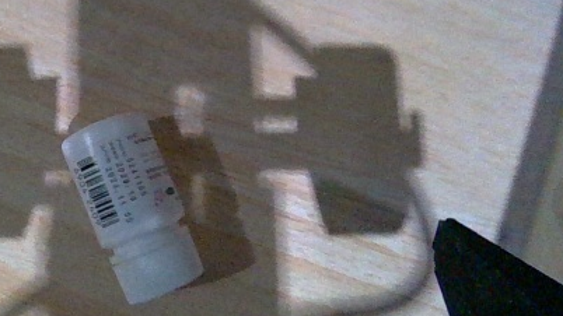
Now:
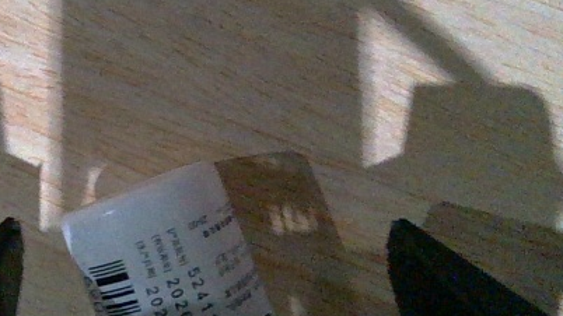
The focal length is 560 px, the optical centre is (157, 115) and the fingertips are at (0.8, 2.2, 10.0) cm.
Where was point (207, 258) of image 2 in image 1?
[137, 153]
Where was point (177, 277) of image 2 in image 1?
[121, 162]
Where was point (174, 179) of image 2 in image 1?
[120, 116]
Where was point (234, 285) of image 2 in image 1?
[151, 168]
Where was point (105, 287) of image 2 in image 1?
[85, 171]
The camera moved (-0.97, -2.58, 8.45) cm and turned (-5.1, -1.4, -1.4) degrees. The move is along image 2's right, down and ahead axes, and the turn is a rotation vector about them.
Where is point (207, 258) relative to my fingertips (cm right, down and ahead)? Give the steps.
Same point in image 1: (137, 153)
Lens distortion: small
Without the rotation = (137, 153) rotated by (5.1, 1.4, 1.4) degrees = (150, 103)
Disparity in y = 103 − 258 = -155 px
Pixels from centre = 103 − 115 = -12 px
Depth = (focal length × move down − pixels from centre × move ahead) ÷ disparity = (560 × (-2.58) − (-12) × 8.45) ÷ (-155) = (-1444.8 − (-101.4)) ÷ (-155) = -1343.4 ÷ (-155) = 8.7 cm
Right of the camera = (x − centre x) × depth ÷ focal length = (207 − 157) × 8.7 ÷ 560 = 0.8 cm
Down from the camera = (y − centre y) × depth ÷ focal length = (258 − 115) × 8.7 ÷ 560 = 2.2 cm
From the fingertips = (right, down, depth) − fingertips = (0.8, 2.2, 8.7) − (0.8, 2.2, 10.0) = (0.0, 0.0, -1.3) cm
Between the fingers? yes
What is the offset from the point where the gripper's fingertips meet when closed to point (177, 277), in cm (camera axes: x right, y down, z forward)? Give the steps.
Same point in image 1: (121, 162)
Lens distortion: small
Without the rotation = (121, 162) rotated by (5.1, 1.4, 1.4) degrees = (134, 111)
Disparity in y = 111 − 277 = -166 px
Pixels from centre = 111 − 115 = -4 px
Depth = (focal length × move down − pixels from centre × move ahead) ÷ disparity = (560 × (-2.58) − (-4) × 8.45) ÷ (-166) = (-1444.8 − (-33.8)) ÷ (-166) = -1411 ÷ (-166) = 8.5 cm
Right of the camera = (x − centre x) × depth ÷ focal length = (177 − 157) × 8.5 ÷ 560 = 0.3 cm
Down from the camera = (y − centre y) × depth ÷ focal length = (277 − 115) × 8.5 ÷ 560 = 2.5 cm
From the fingertips = (right, down, depth) − fingertips = (0.3, 2.5, 8.5) − (0.8, 2.2, 10.0) = (-0.5, 0.3, -1.5) cm
Between the fingers? yes
